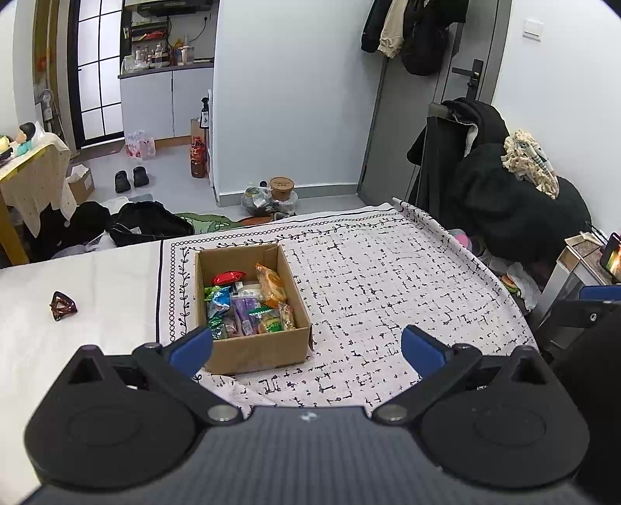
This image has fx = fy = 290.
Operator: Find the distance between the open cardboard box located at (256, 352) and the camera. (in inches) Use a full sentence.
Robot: The camera sees the open cardboard box located at (256, 352) at a depth of 14.6 in.
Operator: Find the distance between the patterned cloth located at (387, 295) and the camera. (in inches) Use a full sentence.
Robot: The camera sees the patterned cloth located at (387, 295) at a depth of 22.4 in.
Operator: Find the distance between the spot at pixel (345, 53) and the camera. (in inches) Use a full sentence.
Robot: The camera sees the spot at pixel (345, 53) at a depth of 49.8 in.
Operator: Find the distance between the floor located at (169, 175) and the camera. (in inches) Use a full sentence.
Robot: The camera sees the floor located at (169, 175) at a depth of 72.9 in.
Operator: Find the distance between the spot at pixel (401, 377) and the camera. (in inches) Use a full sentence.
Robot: The camera sees the spot at pixel (401, 377) at a depth of 16.5 in.
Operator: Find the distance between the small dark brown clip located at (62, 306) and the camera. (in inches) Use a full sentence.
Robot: The camera sees the small dark brown clip located at (62, 306) at a depth of 16.7 in.
